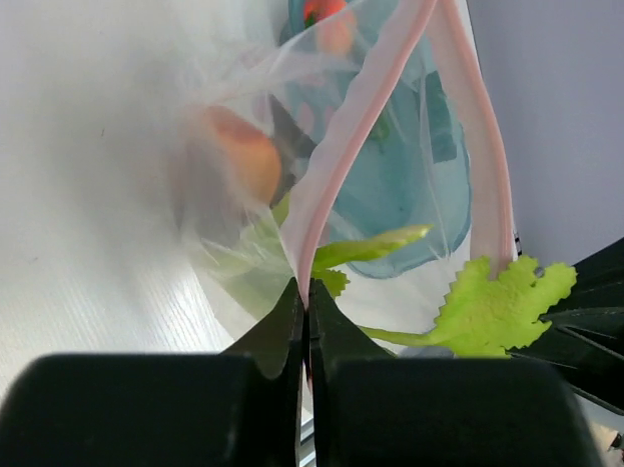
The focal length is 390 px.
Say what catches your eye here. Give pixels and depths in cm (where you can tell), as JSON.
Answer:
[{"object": "pinkish-red zipper", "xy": [350, 143]}, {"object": "round orange peach", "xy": [243, 159], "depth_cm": 43.7}]

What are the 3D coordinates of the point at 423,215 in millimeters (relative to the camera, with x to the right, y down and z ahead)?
(159, -26, 557)

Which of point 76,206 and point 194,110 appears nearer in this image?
point 76,206

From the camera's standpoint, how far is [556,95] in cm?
68.7

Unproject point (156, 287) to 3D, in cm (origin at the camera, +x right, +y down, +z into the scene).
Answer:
(-15.8, 5.5, 39.8)

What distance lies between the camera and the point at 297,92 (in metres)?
0.471

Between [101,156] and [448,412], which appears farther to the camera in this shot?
[101,156]

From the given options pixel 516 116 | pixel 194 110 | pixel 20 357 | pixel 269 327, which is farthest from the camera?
pixel 516 116

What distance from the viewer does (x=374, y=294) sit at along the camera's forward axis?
55.5cm

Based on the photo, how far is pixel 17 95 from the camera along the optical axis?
1.108ft

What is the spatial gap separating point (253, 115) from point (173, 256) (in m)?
0.185

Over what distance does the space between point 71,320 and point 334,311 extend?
1.123 feet

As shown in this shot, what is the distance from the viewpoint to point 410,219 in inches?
21.92

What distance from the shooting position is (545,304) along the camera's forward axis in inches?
5.63

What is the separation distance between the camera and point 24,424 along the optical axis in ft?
0.098

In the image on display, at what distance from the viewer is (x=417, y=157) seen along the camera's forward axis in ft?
1.839

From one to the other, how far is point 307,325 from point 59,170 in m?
0.348

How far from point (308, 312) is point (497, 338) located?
0.084 metres
